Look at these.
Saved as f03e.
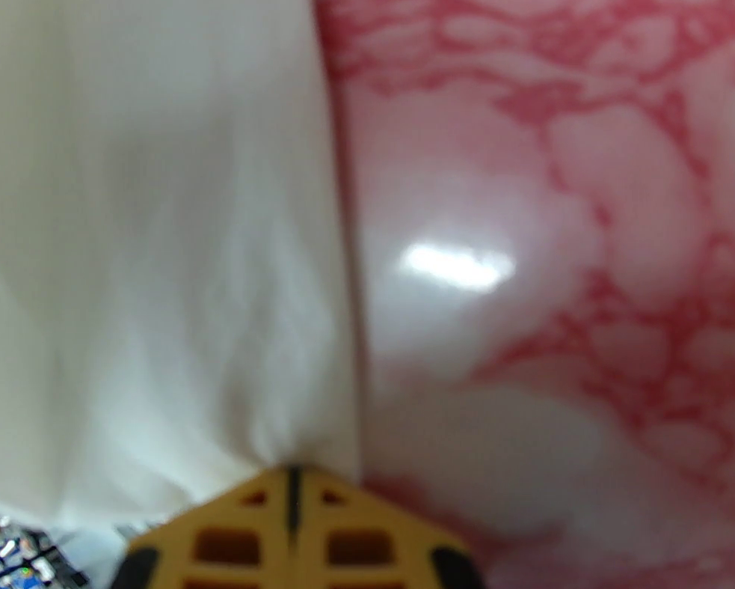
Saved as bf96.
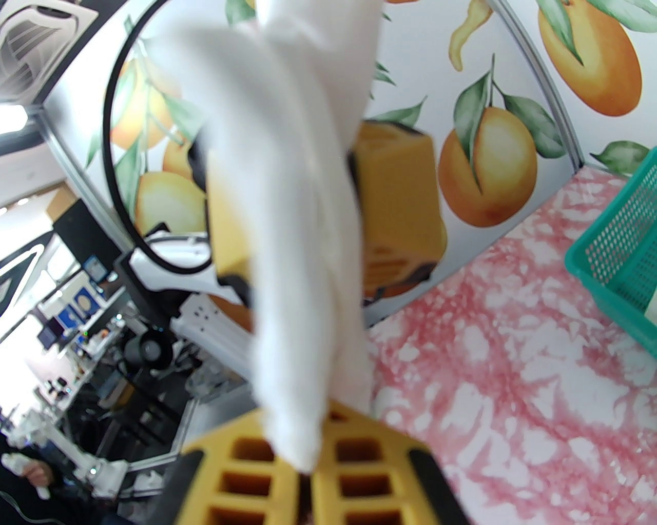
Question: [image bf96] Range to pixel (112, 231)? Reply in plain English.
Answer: Roughly 70.2 cm.

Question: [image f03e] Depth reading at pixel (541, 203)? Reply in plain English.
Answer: Around 5.4 cm.

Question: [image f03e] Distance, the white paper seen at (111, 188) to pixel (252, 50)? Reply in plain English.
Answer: Somewhere around 3.8 cm.

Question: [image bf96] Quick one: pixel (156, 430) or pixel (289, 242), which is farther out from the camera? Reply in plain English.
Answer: It's pixel (156, 430).

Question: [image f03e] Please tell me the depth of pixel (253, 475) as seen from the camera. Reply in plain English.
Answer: 8.8 cm.

